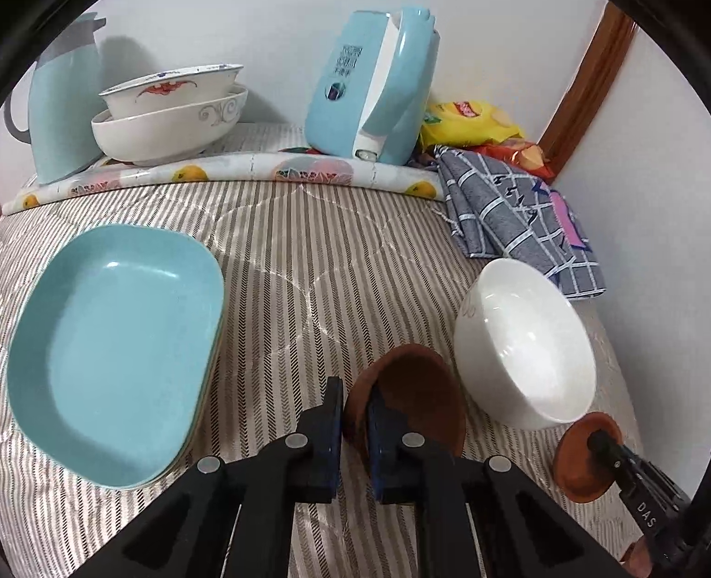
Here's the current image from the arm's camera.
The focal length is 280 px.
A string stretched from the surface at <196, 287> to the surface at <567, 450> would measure 0.275 m.
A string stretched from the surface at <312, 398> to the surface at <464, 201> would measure 0.238 m.
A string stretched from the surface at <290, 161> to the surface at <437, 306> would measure 0.191 m.
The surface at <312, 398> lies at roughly 0.150 m from the camera.
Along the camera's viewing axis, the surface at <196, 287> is 0.141 m out.
